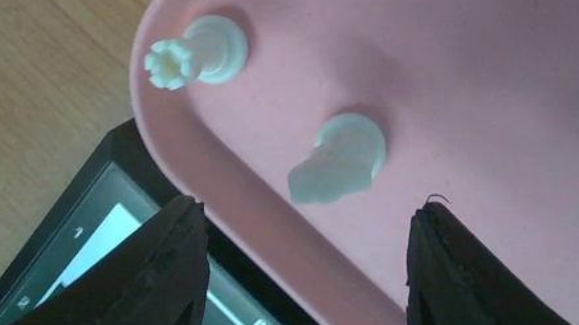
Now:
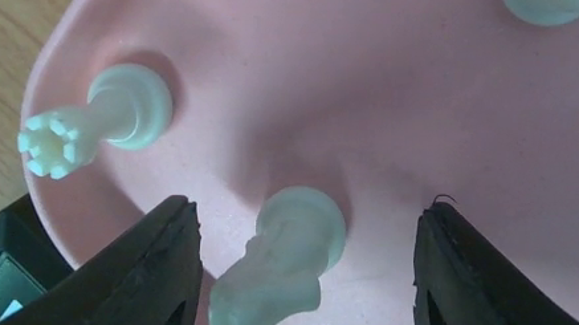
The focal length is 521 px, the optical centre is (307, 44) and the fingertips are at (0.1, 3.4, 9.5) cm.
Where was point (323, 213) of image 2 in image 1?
[368, 132]
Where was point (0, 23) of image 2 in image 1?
out of view
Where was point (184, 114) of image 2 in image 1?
[257, 57]
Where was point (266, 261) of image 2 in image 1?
[328, 157]
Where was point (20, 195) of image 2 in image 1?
[120, 123]
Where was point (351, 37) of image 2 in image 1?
out of view
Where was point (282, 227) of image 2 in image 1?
[337, 140]
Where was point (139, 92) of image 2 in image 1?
[226, 35]
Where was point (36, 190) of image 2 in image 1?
[140, 113]
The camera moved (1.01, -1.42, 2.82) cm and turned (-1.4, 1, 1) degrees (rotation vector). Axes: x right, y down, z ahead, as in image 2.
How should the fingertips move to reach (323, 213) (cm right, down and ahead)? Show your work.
In image 1: (368, 132)
Lens distortion: small
With the camera's turn undone = (368, 132) rotated by (1.4, -1, -1) degrees = (360, 118)
Parallax in y = 118 − 213 = -95 px
Pixels from centre = 118 − 44 = 74 px
Depth = (focal length × move down − pixels from centre × move ahead) ÷ parallax = (521 × (-1.42) − 74 × 2.82) ÷ (-95) = (-739.82 − 208.68) ÷ (-95) = -948.5 ÷ (-95) = 10.0 cm
Right of the camera = (x − centre x) × depth ÷ focal length = (323 − 307) × 10.0 ÷ 521 = 0.3 cm
Down from the camera = (y − centre y) × depth ÷ focal length = (213 − 44) × 10.0 ÷ 521 = 3.2 cm
From the fingertips = (right, down, depth) − fingertips = (0.3, 3.2, 10.0) − (0.1, 3.4, 9.5) = (0.2, -0.2, 0.5) cm
Between the fingers? yes
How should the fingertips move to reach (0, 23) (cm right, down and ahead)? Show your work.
In image 1: out of view, so can't triangulate
Depth ≈ 11.8 cm
Right of the camera = (x − centre x) × depth ÷ focal length = (0 − 307) × 11.8 ÷ 521 = -7.0 cm
Down from the camera = (y − centre y) × depth ÷ focal length = (23 − 44) × 11.8 ÷ 521 = -0.5 cm
From the fingertips = (right, down, depth) − fingertips = (-7.0, -0.5, 11.8) − (0.1, 3.4, 9.5) = (-7.1, -3.9, 2.3) cm
Between the fingers? no
